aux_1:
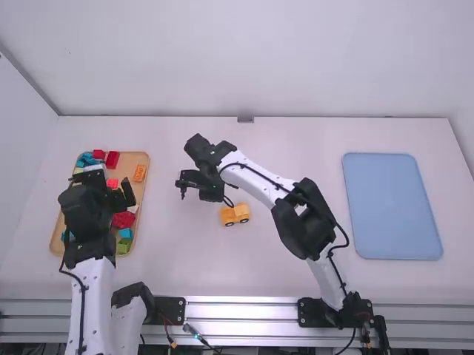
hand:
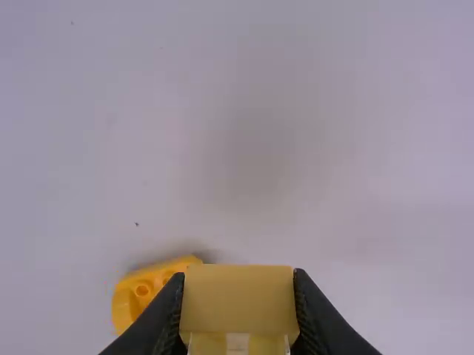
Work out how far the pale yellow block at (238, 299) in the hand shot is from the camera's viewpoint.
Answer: It's 8.0 centimetres away.
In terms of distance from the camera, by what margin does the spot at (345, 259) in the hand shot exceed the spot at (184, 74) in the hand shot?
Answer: by 2.7 centimetres
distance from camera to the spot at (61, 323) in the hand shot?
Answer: The camera is 19.0 centimetres from the spot at (61, 323) in the hand shot.
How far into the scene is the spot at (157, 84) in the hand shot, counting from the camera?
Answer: 16.3 centimetres, roughly.
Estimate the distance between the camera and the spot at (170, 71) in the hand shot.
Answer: I'd say 16.1 centimetres.
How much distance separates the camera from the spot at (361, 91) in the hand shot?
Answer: The depth is 16.8 centimetres.
